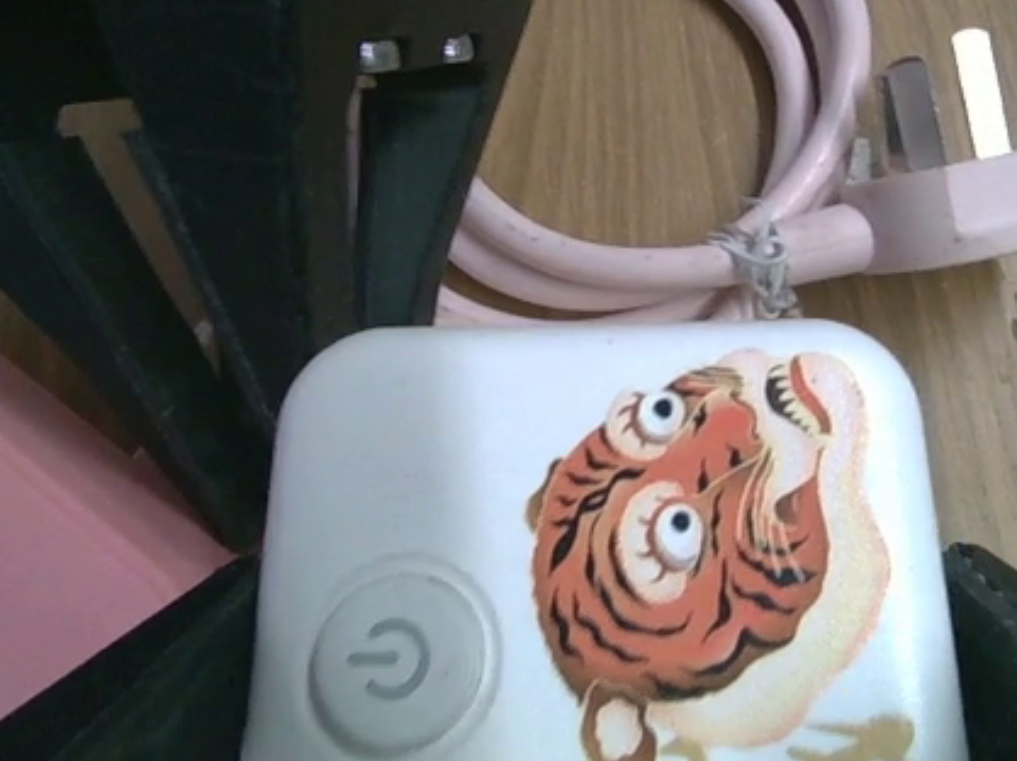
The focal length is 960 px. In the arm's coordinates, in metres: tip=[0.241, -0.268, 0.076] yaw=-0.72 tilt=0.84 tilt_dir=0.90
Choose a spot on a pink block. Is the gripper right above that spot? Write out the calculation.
Pink block: pixel (6, 540)
Where the gripper would land: (612, 612)
Offset right in the image ≈ -0.074 m
Offset up in the image ≈ 0.010 m
Image right, in the arm's axes = (cos(yaw), sin(yaw)) = (cos(-0.72), sin(-0.72)) = (0.752, -0.659)
Image up, in the arm's axes = (-sin(yaw), cos(yaw)) = (0.659, 0.752)
Move = offset right × image right + offset up × image up = -0.074 × (0.752, -0.659) + 0.010 × (0.659, 0.752) = (-0.049, 0.056) m
Target = tip + move = (0.241, -0.268) + (-0.049, 0.056) = (0.192, -0.212) m
Length of the move = √((-0.049)² + 0.056²) = 0.074 m
Lined up (within 0.02 m)? 0.074 ≥ 0.02, so no
